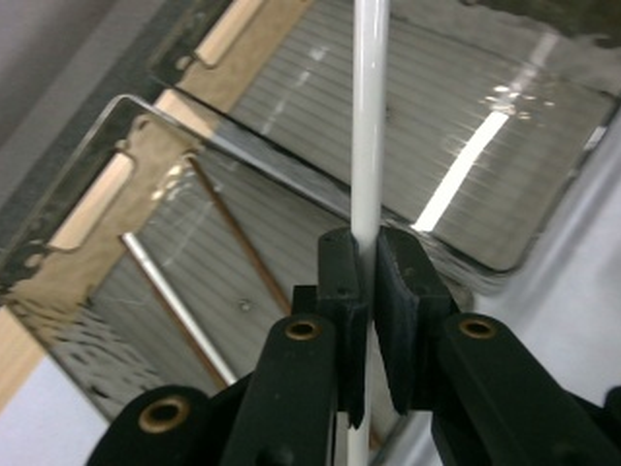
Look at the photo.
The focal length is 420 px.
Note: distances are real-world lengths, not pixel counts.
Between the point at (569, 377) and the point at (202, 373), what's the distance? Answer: approx. 0.225 m
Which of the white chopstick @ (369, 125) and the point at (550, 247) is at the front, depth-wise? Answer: the white chopstick @ (369, 125)
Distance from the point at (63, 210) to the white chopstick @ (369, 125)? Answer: approx. 0.279 m
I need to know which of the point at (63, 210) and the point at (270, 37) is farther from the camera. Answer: the point at (270, 37)
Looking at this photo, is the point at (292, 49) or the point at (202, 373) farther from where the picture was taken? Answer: the point at (292, 49)
